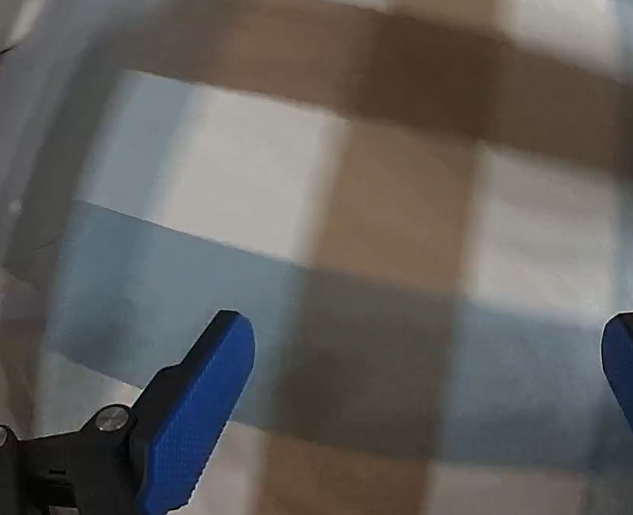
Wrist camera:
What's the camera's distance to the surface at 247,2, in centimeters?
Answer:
Close to 20.4 cm.
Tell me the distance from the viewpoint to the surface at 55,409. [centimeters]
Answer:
Close to 16.9 cm.
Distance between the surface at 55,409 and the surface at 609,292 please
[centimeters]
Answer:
Around 23.3 cm, point to point.
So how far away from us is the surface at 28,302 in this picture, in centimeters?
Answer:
Maybe 17.9 cm.
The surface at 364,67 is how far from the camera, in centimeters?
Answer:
Maybe 19.3 cm.
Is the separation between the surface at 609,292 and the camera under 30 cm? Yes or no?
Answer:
Yes.
